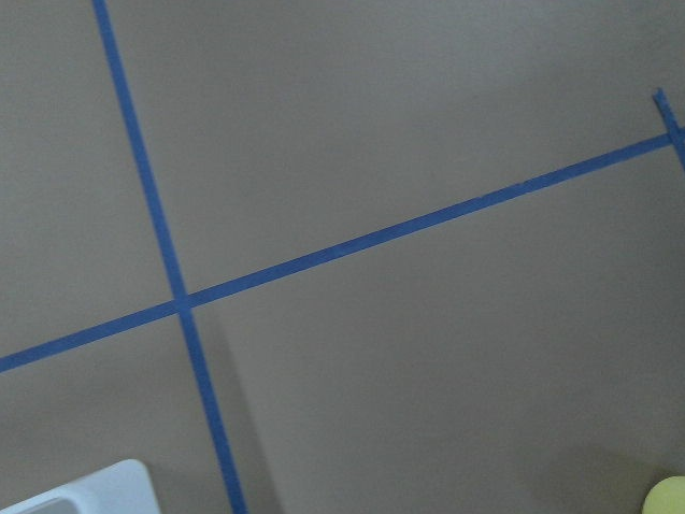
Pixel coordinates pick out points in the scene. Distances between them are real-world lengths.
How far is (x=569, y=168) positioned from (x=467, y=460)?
22.3 cm

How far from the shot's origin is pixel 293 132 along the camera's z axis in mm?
366

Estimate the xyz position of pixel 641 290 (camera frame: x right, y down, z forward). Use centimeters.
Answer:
(21.6, 2.5, 36.0)

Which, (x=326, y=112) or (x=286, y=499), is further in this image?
(x=326, y=112)

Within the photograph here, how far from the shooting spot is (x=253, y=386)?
1.115 ft

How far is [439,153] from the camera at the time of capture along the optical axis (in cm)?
36.8

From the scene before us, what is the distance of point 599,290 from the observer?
359 mm

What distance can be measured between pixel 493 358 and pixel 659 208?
0.170 metres

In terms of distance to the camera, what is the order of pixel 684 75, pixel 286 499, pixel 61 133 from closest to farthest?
pixel 286 499, pixel 61 133, pixel 684 75

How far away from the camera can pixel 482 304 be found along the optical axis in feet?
1.163

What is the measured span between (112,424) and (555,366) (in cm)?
30.5

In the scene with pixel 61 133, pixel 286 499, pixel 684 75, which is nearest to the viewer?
pixel 286 499

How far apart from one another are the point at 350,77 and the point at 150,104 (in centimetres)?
14.7

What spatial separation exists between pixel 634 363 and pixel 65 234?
41.1cm

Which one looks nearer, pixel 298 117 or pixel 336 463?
pixel 336 463

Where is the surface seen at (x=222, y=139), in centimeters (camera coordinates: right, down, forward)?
(-8.7, -8.5, 36.3)

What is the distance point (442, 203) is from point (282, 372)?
16.5 cm

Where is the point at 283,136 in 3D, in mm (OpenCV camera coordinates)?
(-43, -88, 365)

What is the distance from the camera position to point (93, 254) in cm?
34.8

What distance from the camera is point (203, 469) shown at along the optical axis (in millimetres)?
331

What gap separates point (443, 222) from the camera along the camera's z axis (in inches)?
14.23

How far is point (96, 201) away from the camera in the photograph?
0.352 metres

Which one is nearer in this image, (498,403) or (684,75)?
(498,403)
